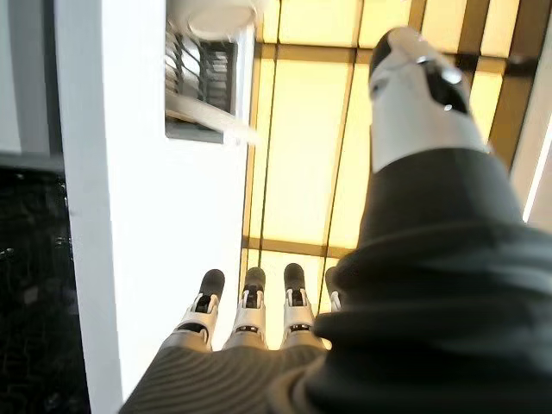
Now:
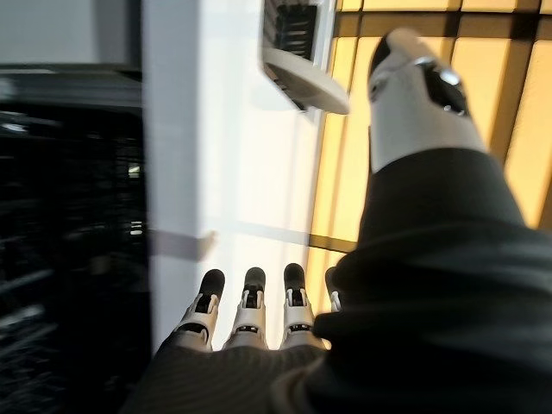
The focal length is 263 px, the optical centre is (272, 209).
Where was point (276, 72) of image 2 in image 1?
[191, 121]
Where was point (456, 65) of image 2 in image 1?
[356, 95]
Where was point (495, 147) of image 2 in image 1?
hidden
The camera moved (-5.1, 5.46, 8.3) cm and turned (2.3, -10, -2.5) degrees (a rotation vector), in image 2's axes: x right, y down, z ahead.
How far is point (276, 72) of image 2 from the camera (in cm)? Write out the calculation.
Same point in image 1: (191, 121)
Lens distortion: small
Without the rotation = (191, 121) rotated by (-2.3, 10, 2.5) degrees = (243, 133)
Parallax in y = 133 - 72 = 61 px
Pixels from centre = 133 - 209 = -76 px
Depth = (focal length * move down - pixels from centre * move ahead) / parallax = (263 * 5.46 - (-76) * 8.3) / 61 = (1435.98 - (-630.8)) / 61 = 2066.78 / 61 = 33.9 cm
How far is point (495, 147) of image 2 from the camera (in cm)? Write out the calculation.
Same point in image 1: hidden, so can't triangulate
Depth ~ 61.1 cm
